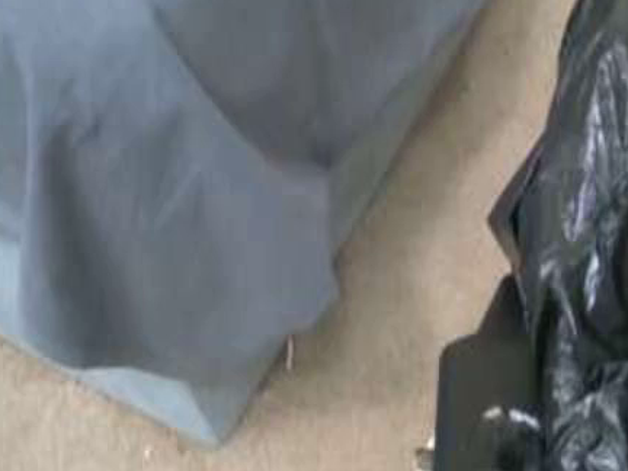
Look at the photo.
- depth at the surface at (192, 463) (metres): 0.58
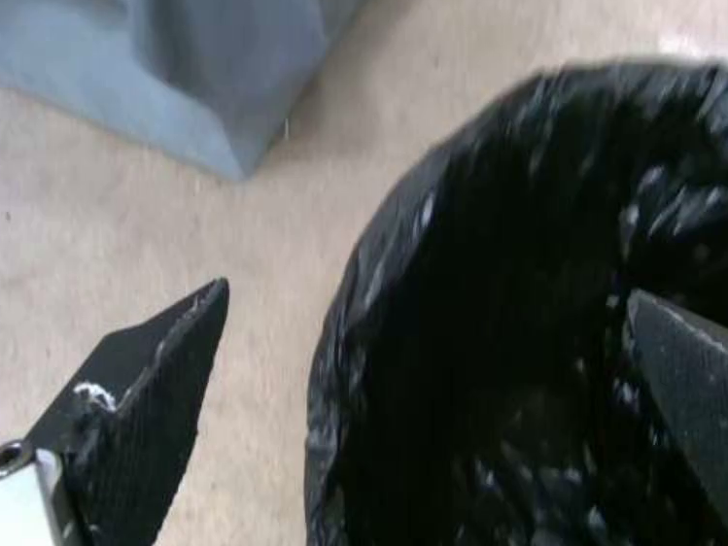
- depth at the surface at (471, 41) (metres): 0.65
